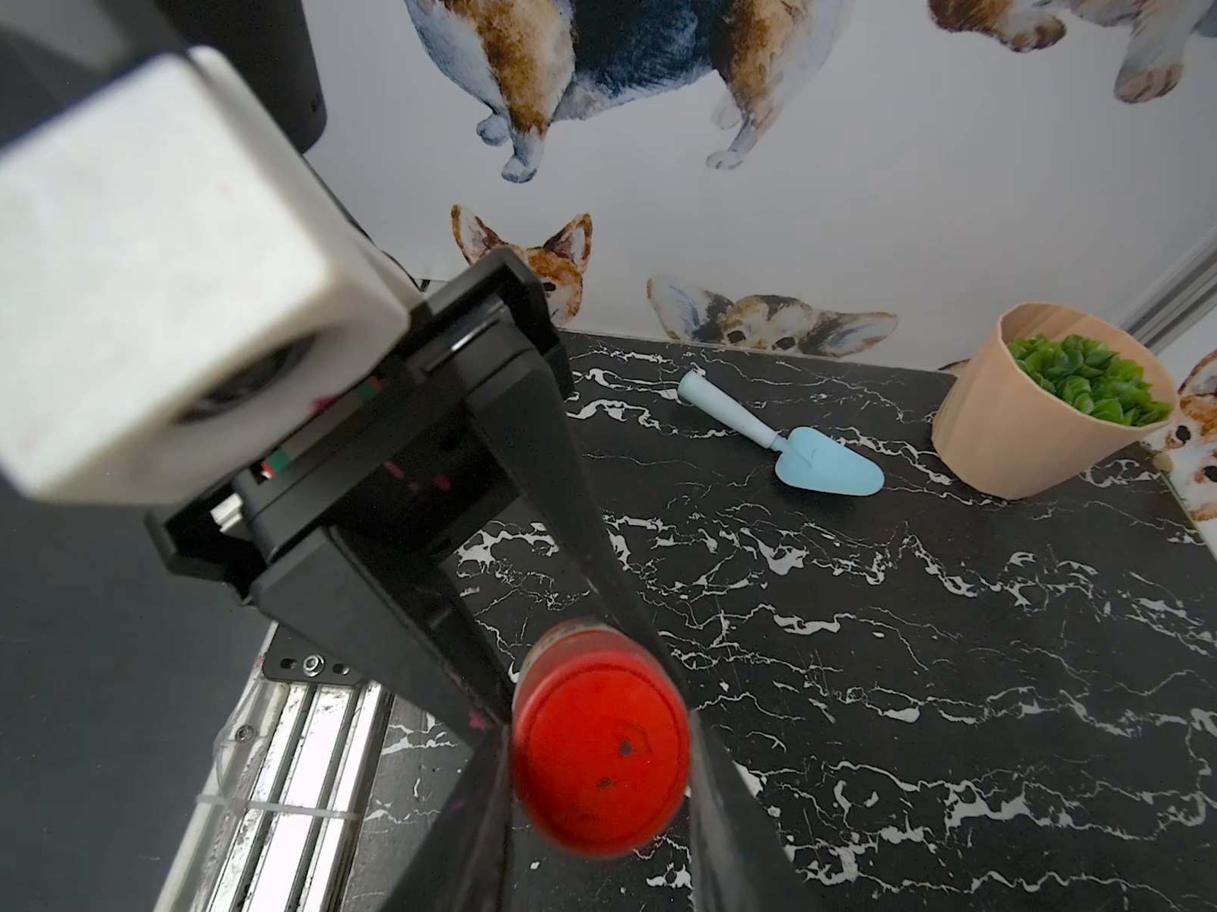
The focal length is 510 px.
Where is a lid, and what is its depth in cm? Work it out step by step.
Position in the image: (597, 758)
Opposite edges: (512, 733), (691, 745)
Apparent size = √((691 - 512)² + (745 - 733)²) = 179 px
True size ≈ 3.0 cm
Depth = focal length × true size / apparent size = 510 × 3.0 / 179 = 8.5 cm
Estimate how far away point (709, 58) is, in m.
0.403
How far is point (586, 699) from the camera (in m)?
0.086
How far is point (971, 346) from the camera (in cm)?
59.5
